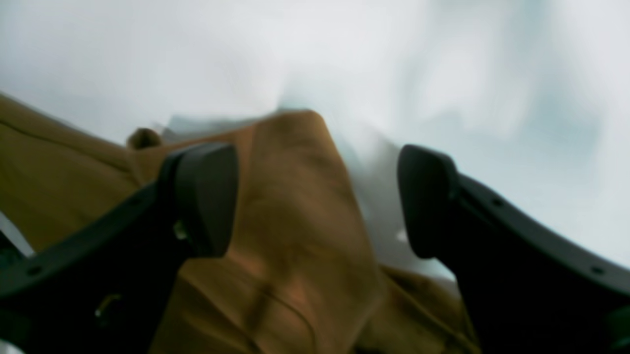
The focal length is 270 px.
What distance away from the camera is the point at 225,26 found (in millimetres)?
181

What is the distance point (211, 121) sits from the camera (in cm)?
19.1

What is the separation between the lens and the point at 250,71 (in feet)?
0.597

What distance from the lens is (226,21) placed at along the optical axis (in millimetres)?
180
